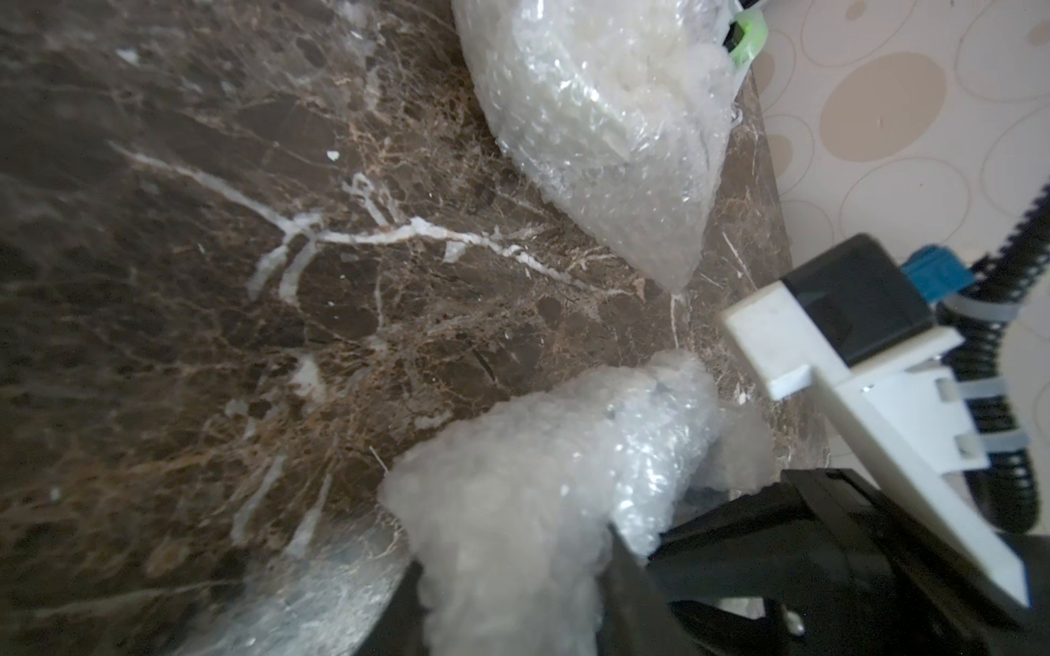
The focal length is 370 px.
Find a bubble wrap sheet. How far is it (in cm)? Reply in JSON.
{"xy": [603, 80], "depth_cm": 13.2}
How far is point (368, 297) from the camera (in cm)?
13.7
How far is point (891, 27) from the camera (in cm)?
40.9
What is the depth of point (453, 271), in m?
0.16
